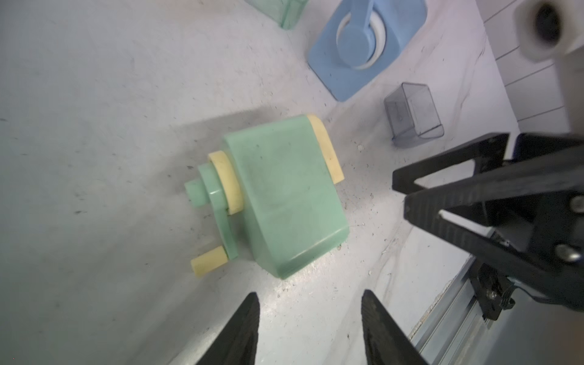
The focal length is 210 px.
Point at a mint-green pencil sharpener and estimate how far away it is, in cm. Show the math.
Position in the image: (284, 195)
Opposite edges: (258, 126), (273, 275)
Apparent size = √((273 − 258)² + (275 − 126)²) = 150 px
Physical size ≈ 7.2 cm
Distance = focal length × physical size ÷ apparent size = 210 × 7.2 ÷ 150 = 10.1 cm
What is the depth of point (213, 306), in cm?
12.9
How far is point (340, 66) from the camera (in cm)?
17.2
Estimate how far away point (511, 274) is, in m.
0.098
